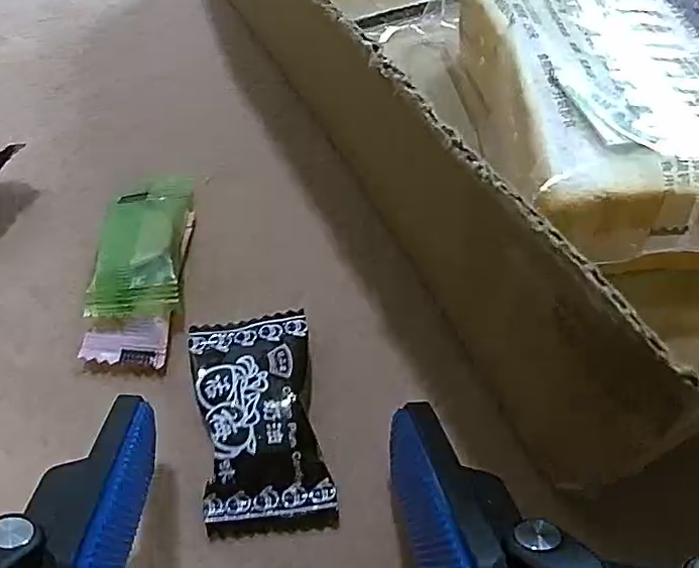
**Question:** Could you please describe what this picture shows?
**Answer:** A gripper with blue-lined jaws is positioned around a black wrapped candy on a brown surface, with a green packet on top of a pink one nearby and a cardboard box holding a plastic-wrapped, bread-like item to the right.

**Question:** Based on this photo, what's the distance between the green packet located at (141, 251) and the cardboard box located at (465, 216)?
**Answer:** It's about 87 mm.

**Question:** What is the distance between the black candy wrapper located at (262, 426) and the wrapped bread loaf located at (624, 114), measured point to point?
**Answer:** I'd say 113 mm.

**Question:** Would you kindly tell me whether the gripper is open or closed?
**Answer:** The gripper is open.

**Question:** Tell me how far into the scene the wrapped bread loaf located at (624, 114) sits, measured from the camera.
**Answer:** Roughly 139 mm from the viewpoint.

